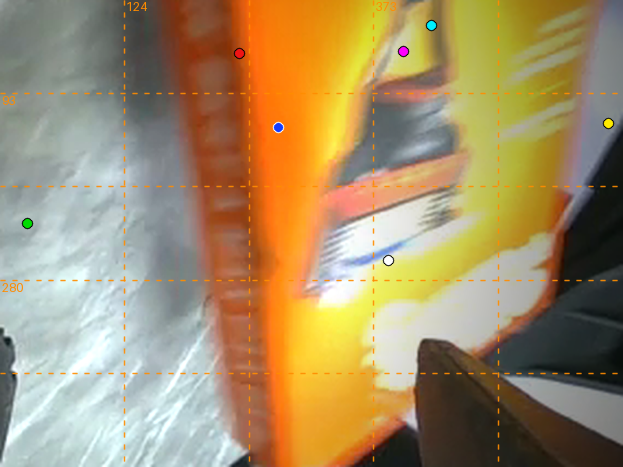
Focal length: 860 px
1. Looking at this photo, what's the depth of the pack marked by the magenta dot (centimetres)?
The distance from the camera to the pack marked by the magenta dot is 15.9 cm.
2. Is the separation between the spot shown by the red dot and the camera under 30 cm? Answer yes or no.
Yes.
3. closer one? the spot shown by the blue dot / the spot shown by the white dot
Comparing the spot shown by the blue dot with the spot shown by the white dot, the nearer to the camera is the spot shown by the blue dot.
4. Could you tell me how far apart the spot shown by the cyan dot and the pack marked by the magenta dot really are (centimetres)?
A straight line from the spot shown by the cyan dot to the pack marked by the magenta dot would be 0.8 cm long.
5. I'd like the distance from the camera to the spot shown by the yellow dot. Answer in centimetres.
From the viewpoint of this photo, the spot shown by the yellow dot is 83.8 cm away.
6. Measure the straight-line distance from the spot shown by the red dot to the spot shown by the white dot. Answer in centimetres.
The estimated distance from the spot shown by the white dot to the spot shown by the red dot is 6.8 cm.
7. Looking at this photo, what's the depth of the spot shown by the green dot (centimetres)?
The spot shown by the green dot is at a depth of 16.8 cm.
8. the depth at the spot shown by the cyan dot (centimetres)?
The spot shown by the cyan dot has a depth from the camera of 16.1 cm.
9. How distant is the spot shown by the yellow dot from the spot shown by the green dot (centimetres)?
In the real scene, the spot shown by the green dot and the spot shown by the yellow dot are separated by 75.8 cm, point to point.
